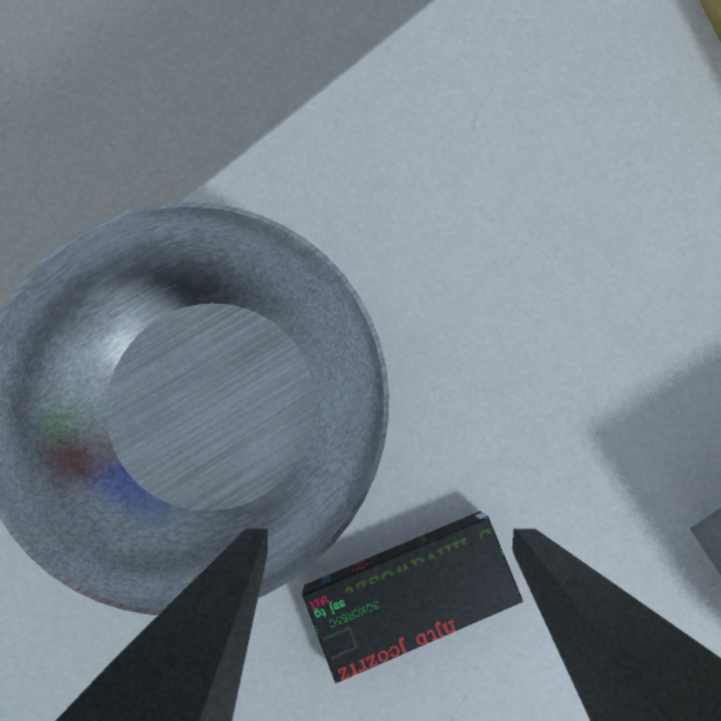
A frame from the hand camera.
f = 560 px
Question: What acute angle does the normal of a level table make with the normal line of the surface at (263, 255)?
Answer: 57 deg

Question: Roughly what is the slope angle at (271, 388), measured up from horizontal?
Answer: 0 deg

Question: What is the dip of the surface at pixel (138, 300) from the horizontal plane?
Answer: 44 deg

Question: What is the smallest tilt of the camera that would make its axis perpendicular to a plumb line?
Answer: 83 deg

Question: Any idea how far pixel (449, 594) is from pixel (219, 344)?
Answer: 12.1 centimeters

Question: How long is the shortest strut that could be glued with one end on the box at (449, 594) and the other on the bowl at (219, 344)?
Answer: 2.0 centimeters

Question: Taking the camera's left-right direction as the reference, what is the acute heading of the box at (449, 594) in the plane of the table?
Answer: 22 deg

